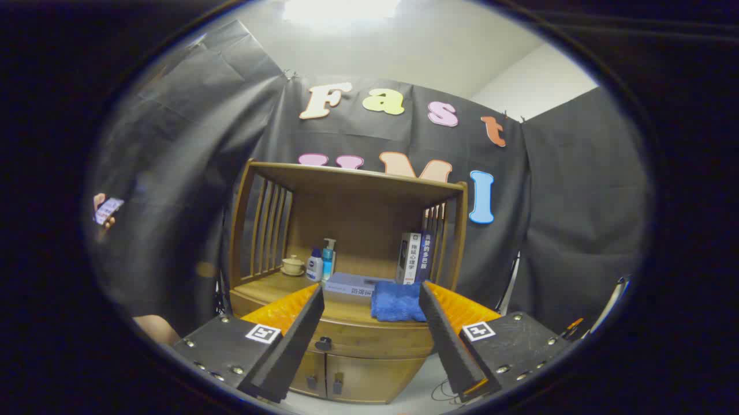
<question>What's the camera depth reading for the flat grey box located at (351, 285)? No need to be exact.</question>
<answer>Somewhere near 0.55 m.</answer>
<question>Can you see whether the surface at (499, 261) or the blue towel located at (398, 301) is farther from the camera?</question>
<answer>That would be the surface at (499, 261).</answer>
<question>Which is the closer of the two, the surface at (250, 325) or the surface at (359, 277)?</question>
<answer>It looks like the surface at (250, 325) is nearer.</answer>
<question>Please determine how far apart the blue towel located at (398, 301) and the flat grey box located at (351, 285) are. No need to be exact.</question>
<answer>Roughly 0.20 m.</answer>
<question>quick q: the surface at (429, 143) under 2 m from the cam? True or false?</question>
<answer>True.</answer>
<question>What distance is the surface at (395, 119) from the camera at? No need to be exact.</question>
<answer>0.86 m.</answer>
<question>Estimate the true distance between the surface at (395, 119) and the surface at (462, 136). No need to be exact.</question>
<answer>roughly 0.38 m</answer>
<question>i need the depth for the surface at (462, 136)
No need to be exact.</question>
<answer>0.86 m or so.</answer>
